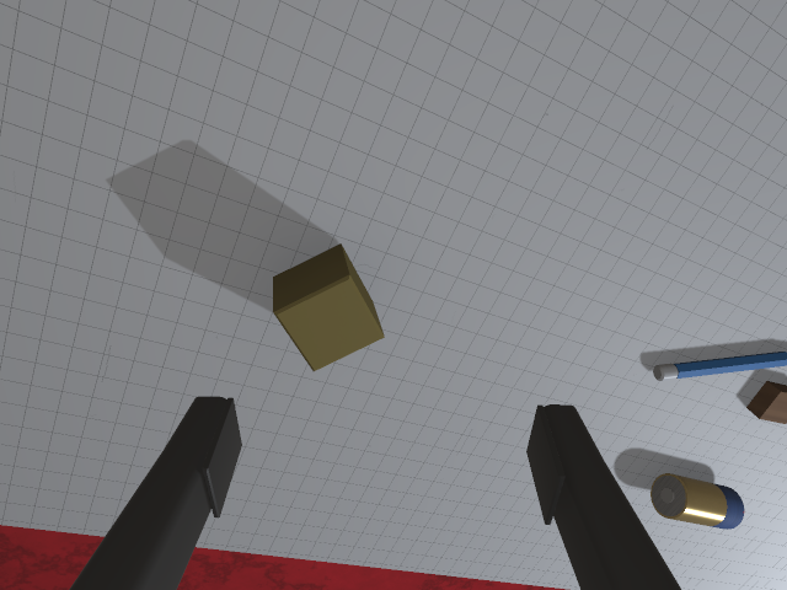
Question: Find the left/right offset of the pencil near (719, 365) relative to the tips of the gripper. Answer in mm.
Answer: Right by 175 millimetres

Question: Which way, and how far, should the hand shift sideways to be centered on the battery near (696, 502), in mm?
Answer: Right by 178 millimetres

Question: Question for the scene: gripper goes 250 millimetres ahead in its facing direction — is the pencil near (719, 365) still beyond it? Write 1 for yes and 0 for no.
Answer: 0

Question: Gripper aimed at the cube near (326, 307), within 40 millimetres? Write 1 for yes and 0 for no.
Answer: 1

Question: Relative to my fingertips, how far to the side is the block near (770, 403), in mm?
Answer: Right by 216 millimetres

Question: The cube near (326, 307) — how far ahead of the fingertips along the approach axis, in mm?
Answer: 69 millimetres

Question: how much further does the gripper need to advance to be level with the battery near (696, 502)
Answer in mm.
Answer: 105 millimetres

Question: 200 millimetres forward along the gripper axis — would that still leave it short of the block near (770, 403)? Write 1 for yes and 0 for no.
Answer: 0

